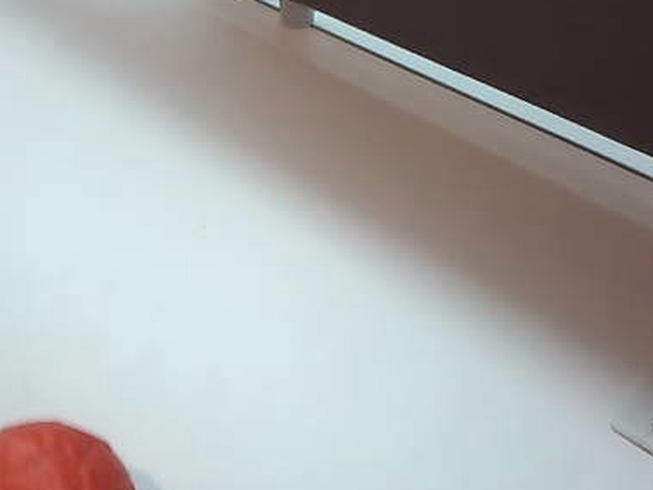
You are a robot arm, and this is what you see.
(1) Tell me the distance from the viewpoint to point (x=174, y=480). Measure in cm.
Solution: 31.4 centimetres
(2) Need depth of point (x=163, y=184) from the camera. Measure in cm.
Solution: 43.0 centimetres
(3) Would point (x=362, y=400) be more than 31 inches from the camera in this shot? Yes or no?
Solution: no
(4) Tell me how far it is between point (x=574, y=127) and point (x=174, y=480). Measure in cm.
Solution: 30.2 centimetres
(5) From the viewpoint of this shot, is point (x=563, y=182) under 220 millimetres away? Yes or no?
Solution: no
